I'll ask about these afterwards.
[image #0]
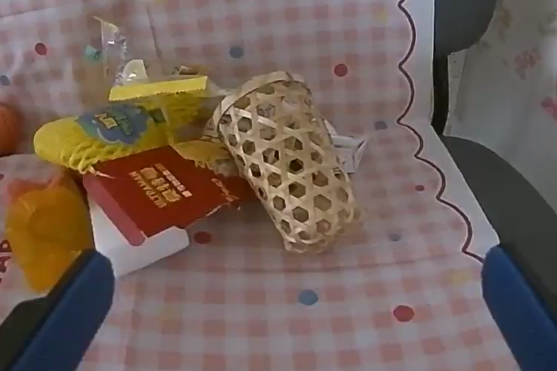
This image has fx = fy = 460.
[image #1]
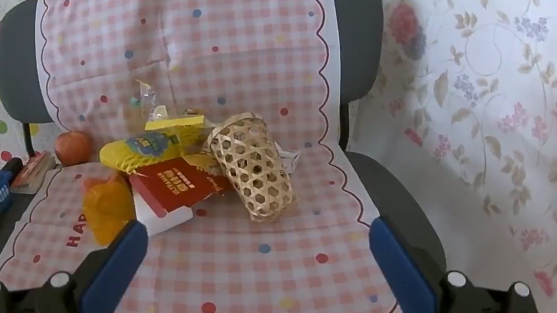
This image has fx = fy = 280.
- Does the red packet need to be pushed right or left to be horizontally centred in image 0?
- Right.
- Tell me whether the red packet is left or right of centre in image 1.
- Left.
